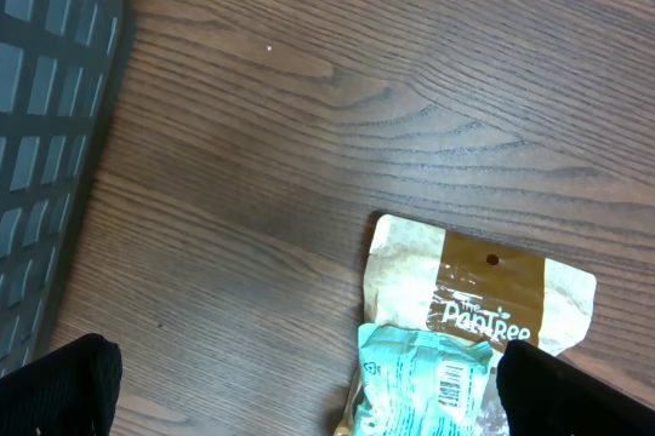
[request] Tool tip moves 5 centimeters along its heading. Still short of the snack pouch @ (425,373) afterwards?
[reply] yes
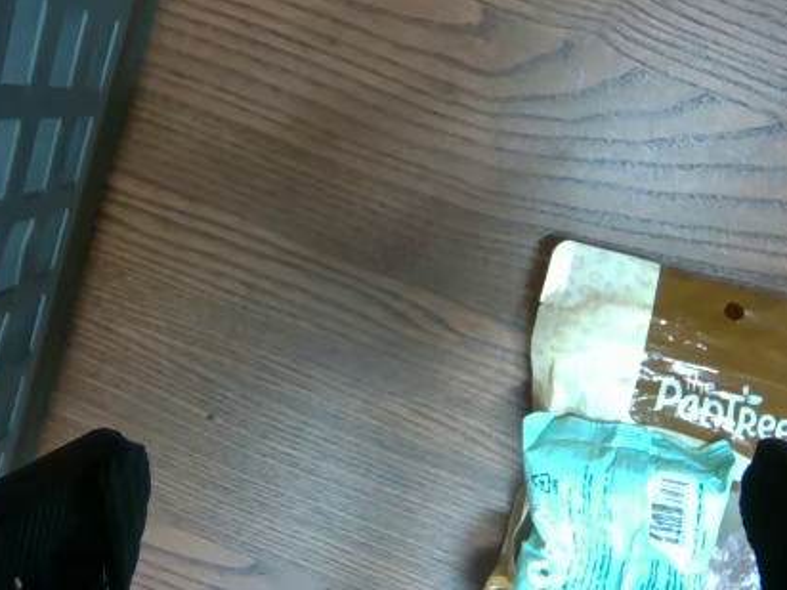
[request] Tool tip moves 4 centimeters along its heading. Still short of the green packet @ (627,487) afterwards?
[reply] yes
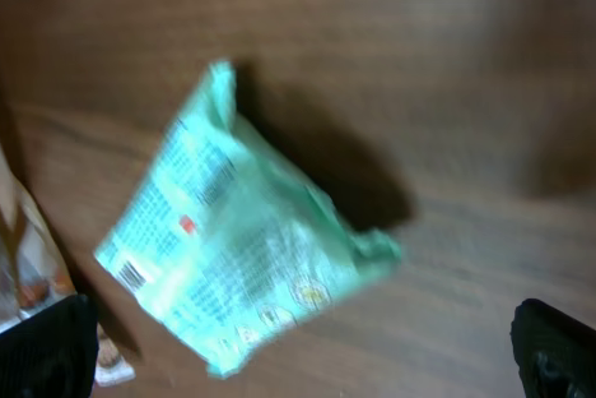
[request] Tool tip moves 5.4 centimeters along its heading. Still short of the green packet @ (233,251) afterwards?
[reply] no
